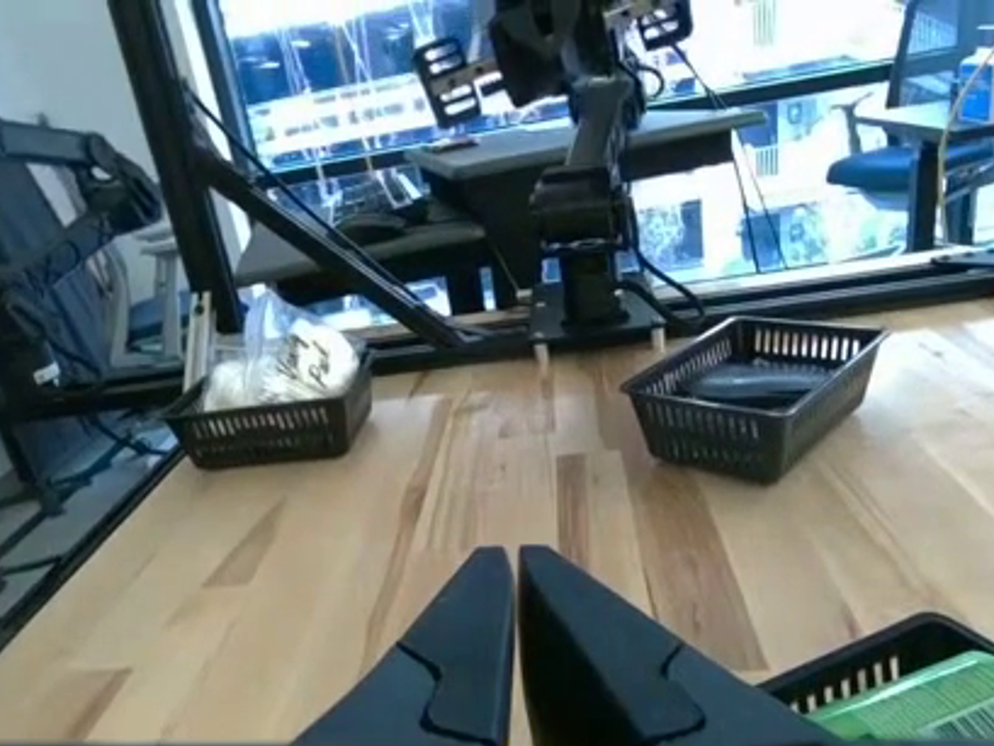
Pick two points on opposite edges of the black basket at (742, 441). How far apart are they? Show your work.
Actual span ≈ 15.2 cm
Opposite edges: (623, 387), (855, 407)
Span in the image = √((855 - 623)² + (407 - 387)²) = 233 px
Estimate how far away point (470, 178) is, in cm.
107.3
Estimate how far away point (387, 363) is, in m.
0.78
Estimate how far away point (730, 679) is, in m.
0.07
